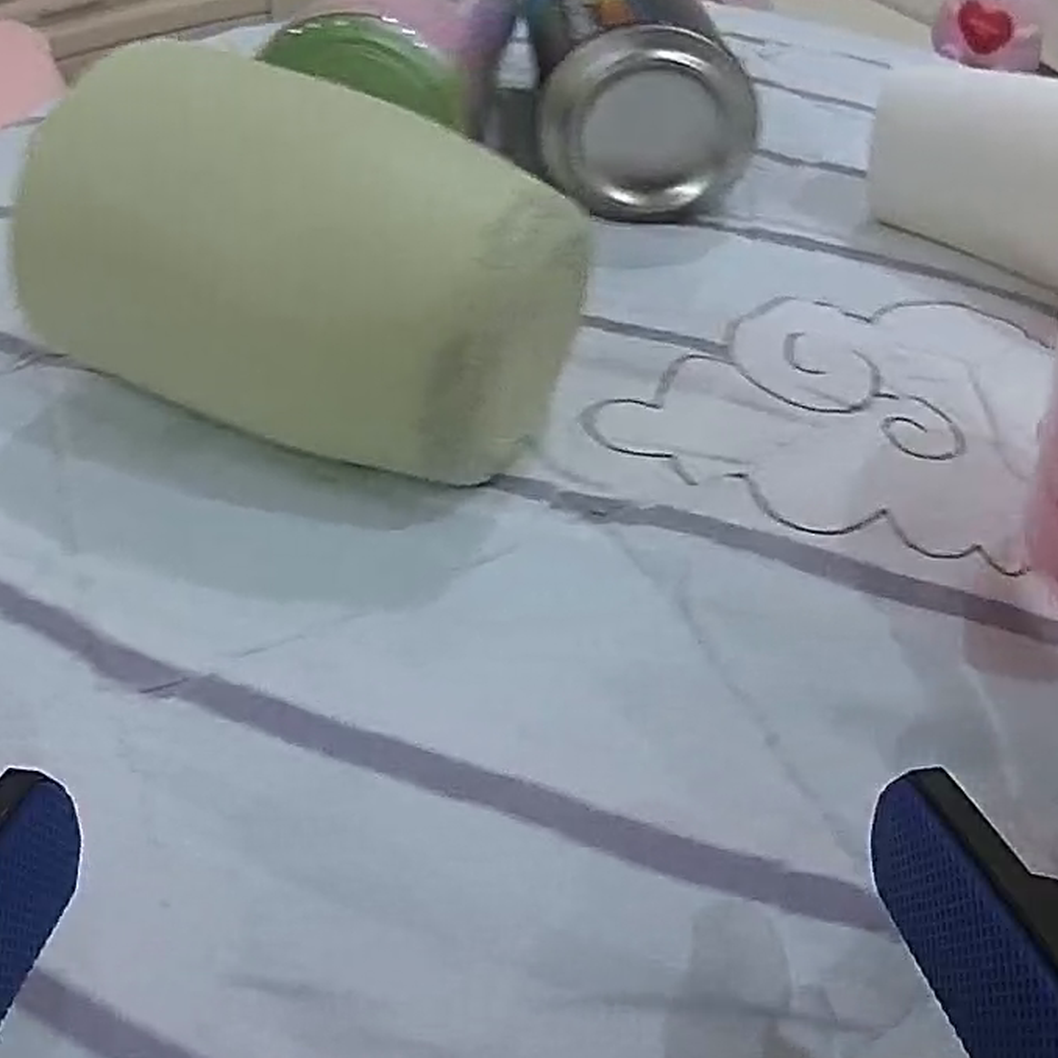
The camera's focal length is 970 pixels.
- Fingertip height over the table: 1.6 cm
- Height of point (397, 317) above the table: 4.3 cm
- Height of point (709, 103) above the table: 3.9 cm
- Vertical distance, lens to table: 13.2 cm
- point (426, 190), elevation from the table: 5.7 cm
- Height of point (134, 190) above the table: 5.7 cm
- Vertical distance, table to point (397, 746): 0.0 cm
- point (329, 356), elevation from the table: 3.5 cm
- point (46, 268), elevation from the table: 4.2 cm
